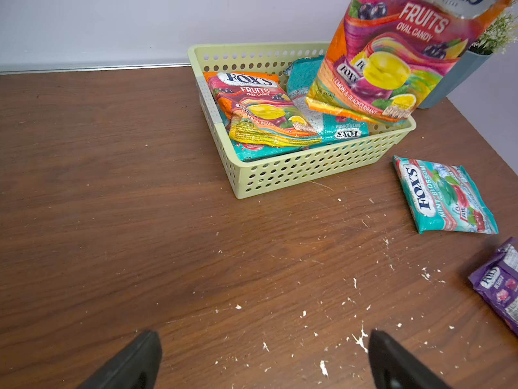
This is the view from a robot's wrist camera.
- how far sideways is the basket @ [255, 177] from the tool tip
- left: 0.7 cm
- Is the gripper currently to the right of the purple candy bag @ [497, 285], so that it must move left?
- no
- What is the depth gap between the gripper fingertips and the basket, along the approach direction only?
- about 20.3 cm
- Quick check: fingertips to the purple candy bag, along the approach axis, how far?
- about 17.0 cm
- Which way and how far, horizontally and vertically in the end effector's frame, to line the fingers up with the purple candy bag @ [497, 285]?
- right: 34.3 cm and down: 14.8 cm
